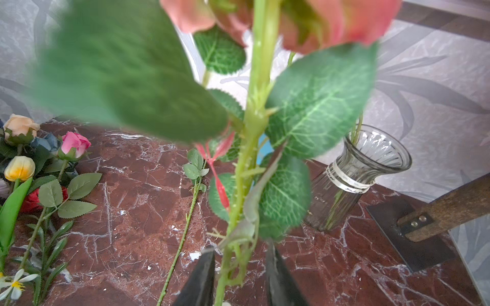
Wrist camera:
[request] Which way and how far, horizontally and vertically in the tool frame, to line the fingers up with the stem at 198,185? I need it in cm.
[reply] 10.2 cm left and 16.0 cm down.
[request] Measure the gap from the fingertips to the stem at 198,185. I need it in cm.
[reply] 33.5 cm.
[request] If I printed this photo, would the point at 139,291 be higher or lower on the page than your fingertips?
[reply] Lower.
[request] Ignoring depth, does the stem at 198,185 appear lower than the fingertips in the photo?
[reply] No.
